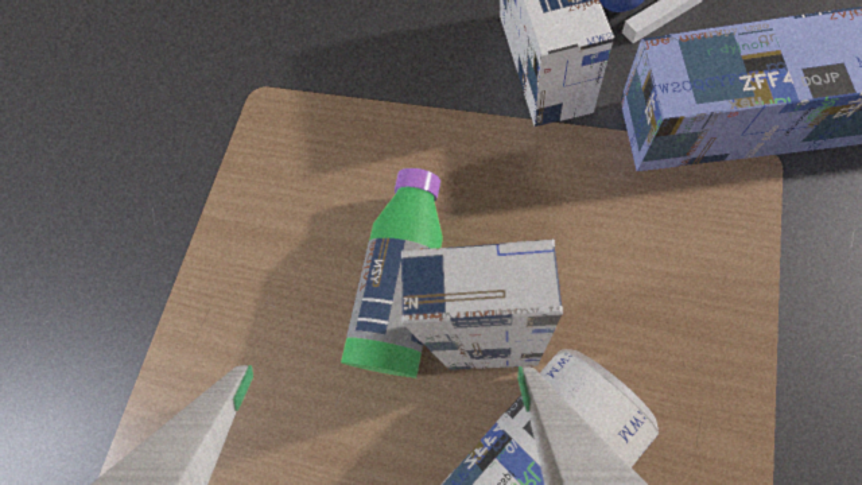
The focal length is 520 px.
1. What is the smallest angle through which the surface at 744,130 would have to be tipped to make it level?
90 degrees
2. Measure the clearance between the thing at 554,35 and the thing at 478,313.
14.8 cm
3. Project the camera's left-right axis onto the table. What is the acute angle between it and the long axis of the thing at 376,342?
79 degrees
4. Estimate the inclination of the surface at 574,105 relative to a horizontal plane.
90 degrees
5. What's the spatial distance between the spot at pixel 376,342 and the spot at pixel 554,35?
21.5 cm
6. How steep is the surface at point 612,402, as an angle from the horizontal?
4 degrees
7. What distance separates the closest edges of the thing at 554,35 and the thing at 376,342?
8.6 cm
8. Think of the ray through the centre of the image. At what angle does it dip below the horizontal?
69 degrees
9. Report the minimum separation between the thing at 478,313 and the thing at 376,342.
1.1 cm
